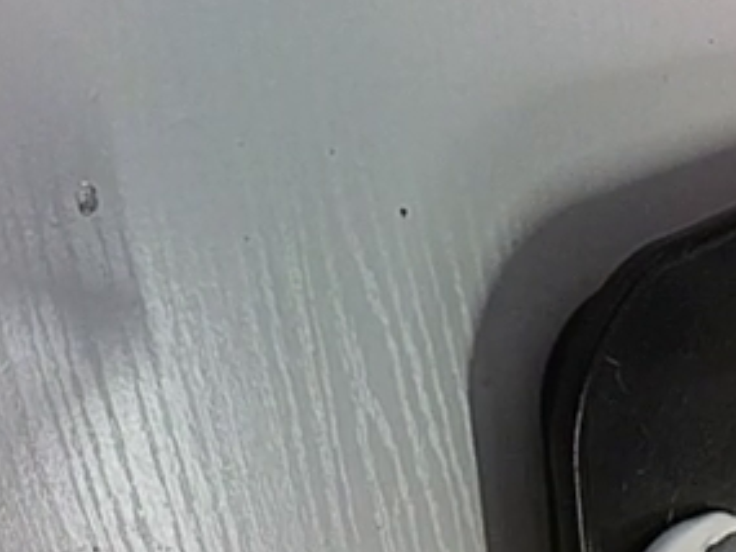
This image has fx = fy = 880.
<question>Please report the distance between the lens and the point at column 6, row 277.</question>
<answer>13.3 cm.</answer>
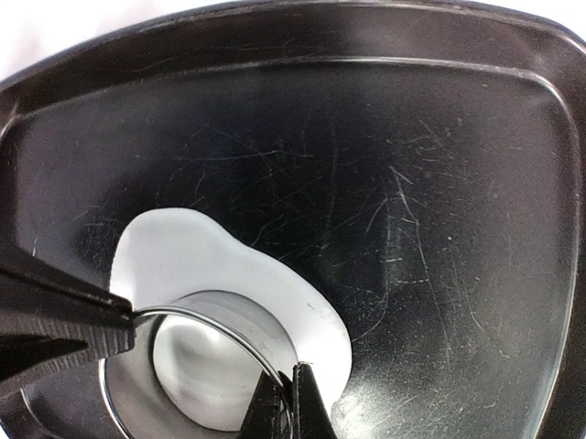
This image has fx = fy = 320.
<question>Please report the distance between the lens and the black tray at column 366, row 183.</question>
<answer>10.6 cm.</answer>
